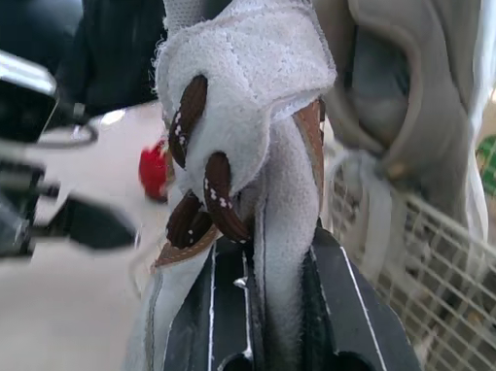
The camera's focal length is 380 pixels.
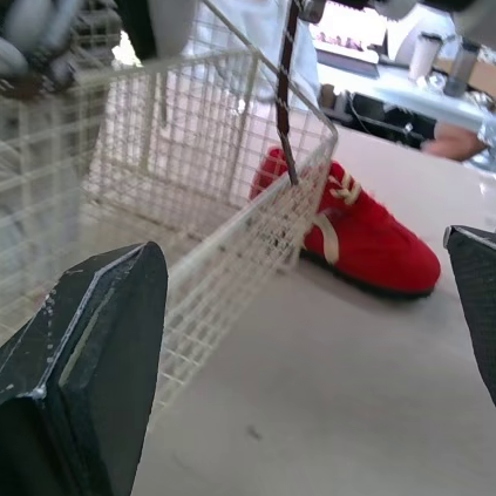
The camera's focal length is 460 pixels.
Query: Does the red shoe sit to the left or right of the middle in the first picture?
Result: left
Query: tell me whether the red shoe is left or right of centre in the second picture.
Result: right
